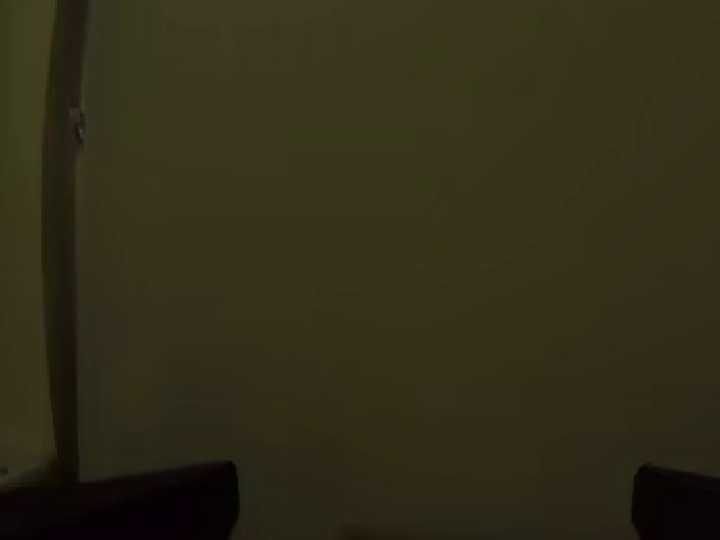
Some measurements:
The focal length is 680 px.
the depth at the point at x=490, y=478 (cm)? A rough figure will do. Answer in JSON.
=> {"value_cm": 60}
I'd like the distance from the camera to the point at x=215, y=455. (in cm) A rough figure will do. Answer in JSON.
=> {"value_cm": 70}
How far is the point at x=221, y=289 beyond the point at x=479, y=231 as seen from the camera (cm)? A rough figure will do. Answer in JSON.
=> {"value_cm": 9}
Work out which of the point at x=360, y=141 and the point at x=705, y=94 is closer to the camera. Answer in JSON.
=> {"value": "point at x=705, y=94"}
I'd like the distance from the camera to the point at x=559, y=38. (in cm) A rough figure will do. Answer in JSON.
=> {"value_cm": 55}
